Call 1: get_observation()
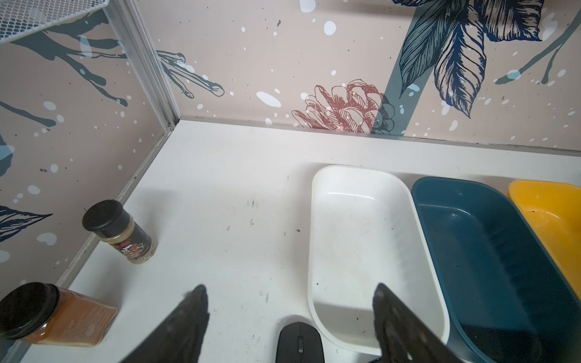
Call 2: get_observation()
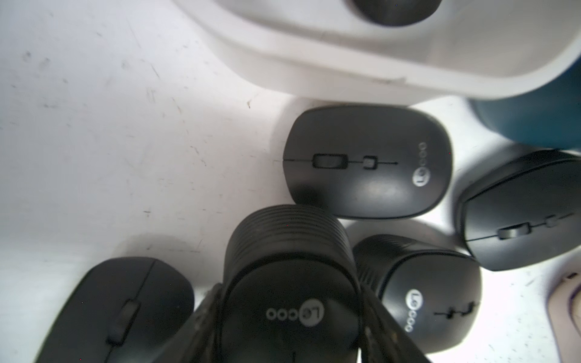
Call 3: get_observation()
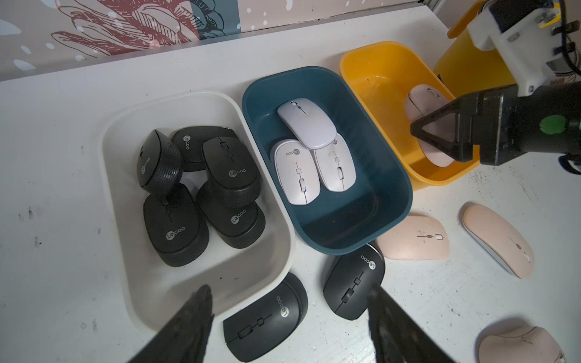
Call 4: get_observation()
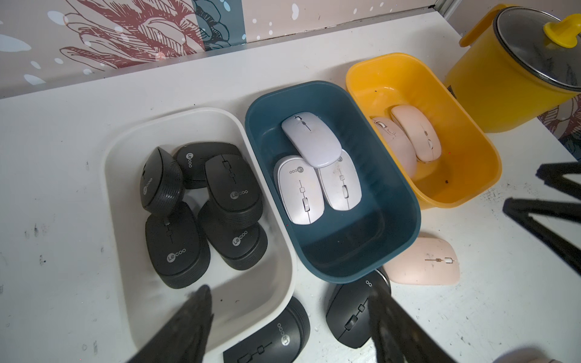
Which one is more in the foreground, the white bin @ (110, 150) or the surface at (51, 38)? white bin @ (110, 150)
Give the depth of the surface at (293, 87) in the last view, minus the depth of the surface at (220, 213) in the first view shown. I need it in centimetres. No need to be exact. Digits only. -8
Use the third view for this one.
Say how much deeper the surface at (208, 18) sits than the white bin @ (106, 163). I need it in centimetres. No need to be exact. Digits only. 18
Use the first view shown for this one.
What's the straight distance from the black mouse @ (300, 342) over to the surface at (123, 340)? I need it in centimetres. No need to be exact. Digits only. 22
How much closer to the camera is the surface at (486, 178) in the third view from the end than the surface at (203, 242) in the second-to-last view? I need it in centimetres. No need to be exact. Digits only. 11
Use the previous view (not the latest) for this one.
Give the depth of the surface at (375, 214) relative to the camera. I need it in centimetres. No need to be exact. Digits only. 30
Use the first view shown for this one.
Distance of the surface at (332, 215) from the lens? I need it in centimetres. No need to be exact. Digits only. 38
